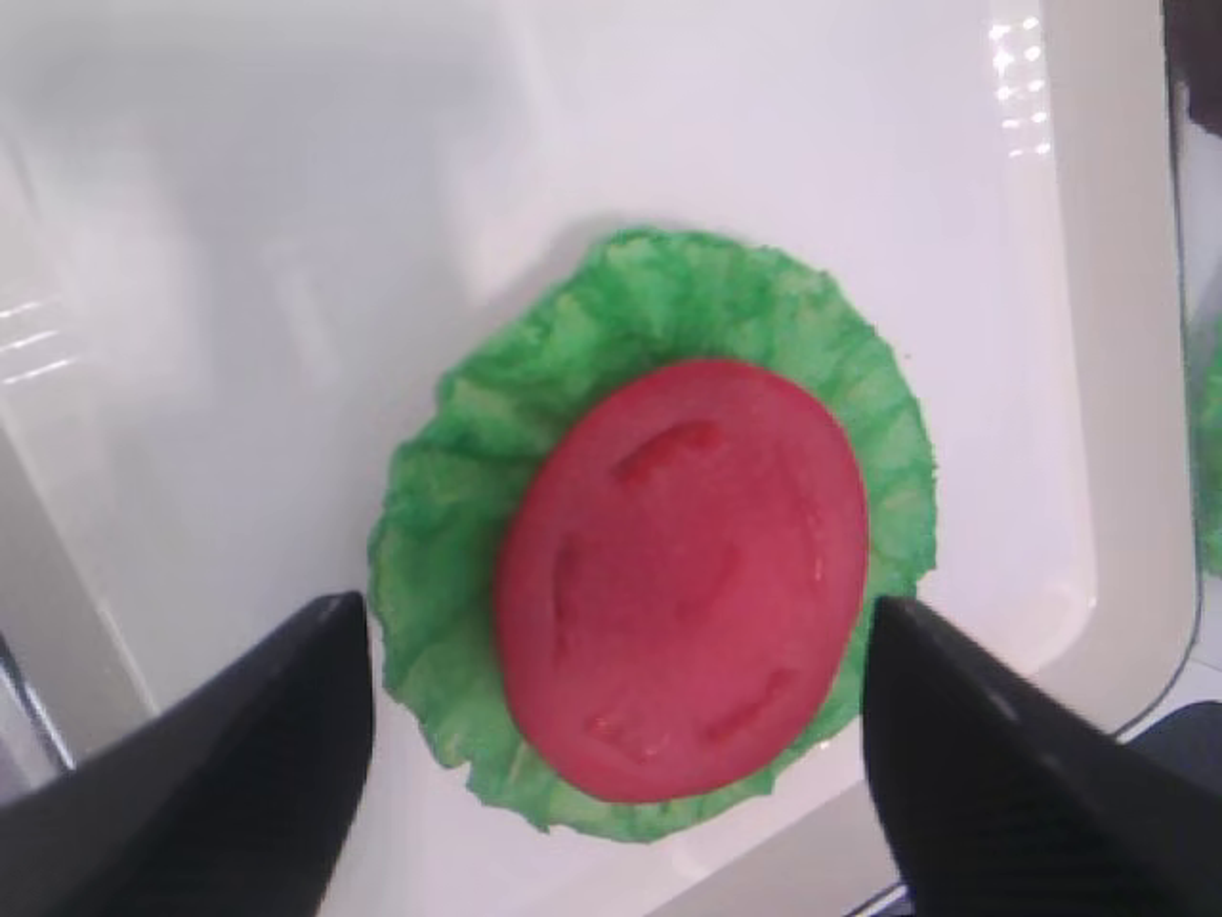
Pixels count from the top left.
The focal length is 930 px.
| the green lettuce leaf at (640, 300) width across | 4.5 inches |
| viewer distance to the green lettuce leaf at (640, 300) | 6.3 inches |
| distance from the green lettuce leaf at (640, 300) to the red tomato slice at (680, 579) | 1.9 inches |
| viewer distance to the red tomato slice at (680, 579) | 6.5 inches |
